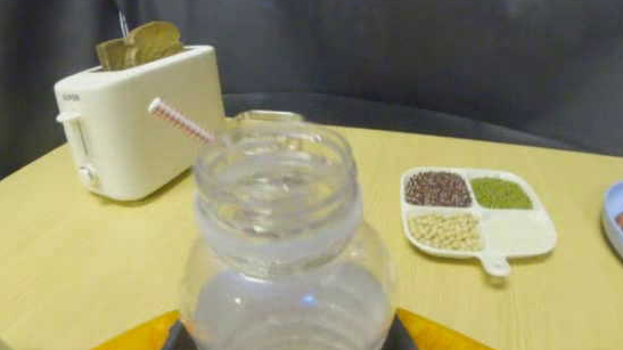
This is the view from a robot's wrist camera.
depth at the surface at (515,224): 12.2 inches
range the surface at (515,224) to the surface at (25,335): 18.3 inches
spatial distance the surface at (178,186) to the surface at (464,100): 20.7 inches
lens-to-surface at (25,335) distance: 9.0 inches
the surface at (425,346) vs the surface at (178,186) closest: the surface at (425,346)
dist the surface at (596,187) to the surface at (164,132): 21.6 inches
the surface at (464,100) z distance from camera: 25.5 inches
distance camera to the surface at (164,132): 17.5 inches
